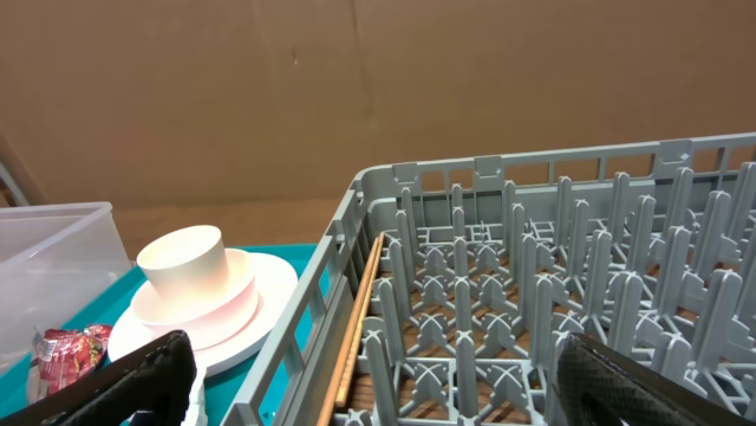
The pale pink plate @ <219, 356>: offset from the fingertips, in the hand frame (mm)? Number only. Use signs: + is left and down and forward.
(136, 180, 175)
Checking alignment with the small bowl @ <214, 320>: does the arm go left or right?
left
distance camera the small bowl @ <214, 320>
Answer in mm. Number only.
338
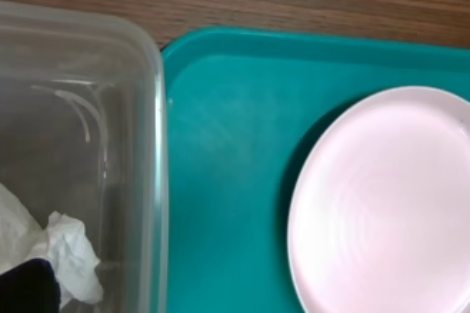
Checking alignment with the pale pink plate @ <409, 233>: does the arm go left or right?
right
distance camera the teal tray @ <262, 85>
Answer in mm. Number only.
297
